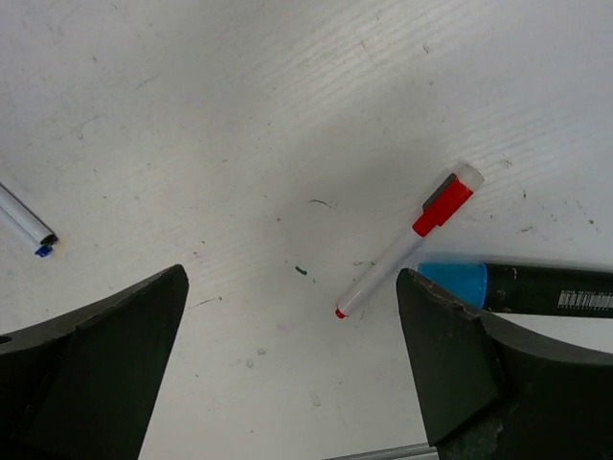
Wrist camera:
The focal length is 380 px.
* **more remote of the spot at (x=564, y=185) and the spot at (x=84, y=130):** The spot at (x=84, y=130).
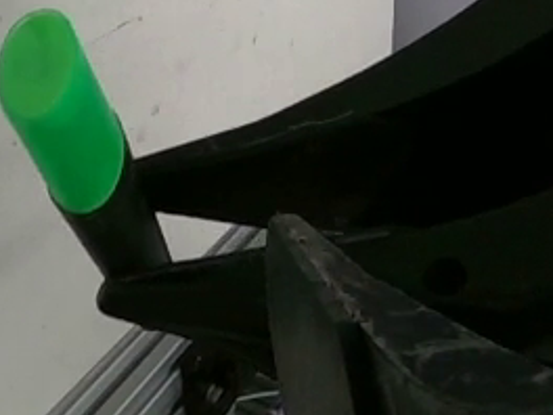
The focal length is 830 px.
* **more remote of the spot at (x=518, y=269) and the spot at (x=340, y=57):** The spot at (x=340, y=57).
